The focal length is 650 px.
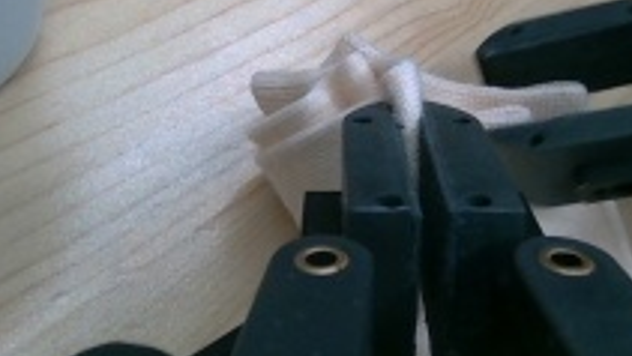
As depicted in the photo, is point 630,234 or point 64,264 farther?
point 630,234

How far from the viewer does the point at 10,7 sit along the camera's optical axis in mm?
126

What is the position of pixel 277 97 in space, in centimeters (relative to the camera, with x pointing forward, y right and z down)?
(13.4, -0.8, -1.7)

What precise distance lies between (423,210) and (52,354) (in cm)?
8.0

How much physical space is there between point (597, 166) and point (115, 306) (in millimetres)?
99

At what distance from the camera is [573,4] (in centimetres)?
22.5

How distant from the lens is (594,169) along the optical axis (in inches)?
4.84

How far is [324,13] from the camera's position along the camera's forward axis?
18.7cm

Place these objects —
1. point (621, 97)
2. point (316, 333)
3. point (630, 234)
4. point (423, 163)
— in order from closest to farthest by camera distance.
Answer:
point (316, 333)
point (423, 163)
point (630, 234)
point (621, 97)

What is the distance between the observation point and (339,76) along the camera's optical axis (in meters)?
0.12

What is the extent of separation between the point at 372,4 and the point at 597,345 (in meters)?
0.15

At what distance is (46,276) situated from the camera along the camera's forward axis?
133 millimetres

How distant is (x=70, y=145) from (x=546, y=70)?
0.369 ft

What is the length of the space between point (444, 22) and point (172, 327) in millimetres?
124

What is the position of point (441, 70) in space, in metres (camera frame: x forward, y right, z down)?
(0.190, 0.037, -0.032)

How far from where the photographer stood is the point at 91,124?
0.494ft

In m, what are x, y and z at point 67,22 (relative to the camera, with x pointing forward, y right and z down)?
(0.161, -0.062, -0.039)

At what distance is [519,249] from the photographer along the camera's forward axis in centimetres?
7.0

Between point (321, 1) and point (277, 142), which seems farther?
point (321, 1)

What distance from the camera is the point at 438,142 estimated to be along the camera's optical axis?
89 millimetres

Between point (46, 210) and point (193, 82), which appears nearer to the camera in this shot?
point (46, 210)

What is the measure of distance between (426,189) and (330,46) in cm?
10.4

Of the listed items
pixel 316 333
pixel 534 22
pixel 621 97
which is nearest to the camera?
pixel 316 333
